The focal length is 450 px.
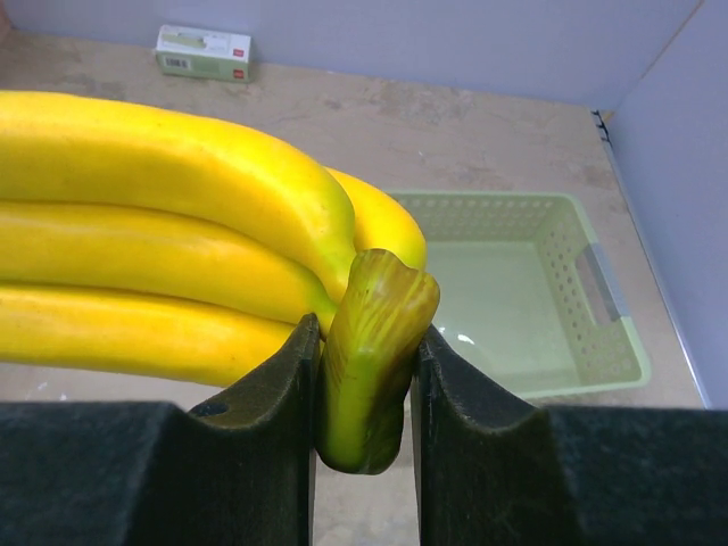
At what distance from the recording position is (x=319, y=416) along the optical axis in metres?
0.110

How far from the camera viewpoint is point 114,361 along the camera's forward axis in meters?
0.154

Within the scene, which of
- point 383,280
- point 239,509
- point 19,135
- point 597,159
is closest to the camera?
point 239,509

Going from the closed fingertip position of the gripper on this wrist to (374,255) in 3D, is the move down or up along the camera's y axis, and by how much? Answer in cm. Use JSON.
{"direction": "up", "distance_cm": 2.2}

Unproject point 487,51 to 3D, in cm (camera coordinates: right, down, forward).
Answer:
(16.2, -31.8, 62.0)

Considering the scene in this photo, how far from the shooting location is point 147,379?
391mm

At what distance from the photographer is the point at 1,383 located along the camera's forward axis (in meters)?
0.370

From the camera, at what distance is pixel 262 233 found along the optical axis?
0.147m

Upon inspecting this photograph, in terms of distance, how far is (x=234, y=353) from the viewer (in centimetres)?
15.2

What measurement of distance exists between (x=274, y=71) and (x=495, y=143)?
321 mm

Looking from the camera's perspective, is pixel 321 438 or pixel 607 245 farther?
pixel 607 245

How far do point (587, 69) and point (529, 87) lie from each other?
0.083 metres

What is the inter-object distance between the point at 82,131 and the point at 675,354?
579 millimetres

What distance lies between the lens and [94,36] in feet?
1.918

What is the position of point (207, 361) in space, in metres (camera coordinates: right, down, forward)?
(-0.056, 0.028, 0.152)

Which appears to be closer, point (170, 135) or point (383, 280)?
point (383, 280)

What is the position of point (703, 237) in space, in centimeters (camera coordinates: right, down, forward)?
(40.3, -5.1, 53.5)

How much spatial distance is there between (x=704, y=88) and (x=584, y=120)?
0.512 feet

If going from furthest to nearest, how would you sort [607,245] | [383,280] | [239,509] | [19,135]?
[607,245], [19,135], [383,280], [239,509]

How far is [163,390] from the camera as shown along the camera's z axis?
38.9 centimetres

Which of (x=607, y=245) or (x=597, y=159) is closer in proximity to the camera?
(x=607, y=245)

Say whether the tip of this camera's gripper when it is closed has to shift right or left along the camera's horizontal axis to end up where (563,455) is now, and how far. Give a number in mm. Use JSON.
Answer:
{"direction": "right", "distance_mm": 17}

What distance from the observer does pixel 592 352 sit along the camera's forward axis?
0.441 m

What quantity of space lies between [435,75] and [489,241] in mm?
286

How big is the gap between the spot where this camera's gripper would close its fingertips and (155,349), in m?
0.074

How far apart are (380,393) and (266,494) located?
44mm

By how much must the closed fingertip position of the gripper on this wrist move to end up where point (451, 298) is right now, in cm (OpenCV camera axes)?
(8.6, 0.5, 33.0)
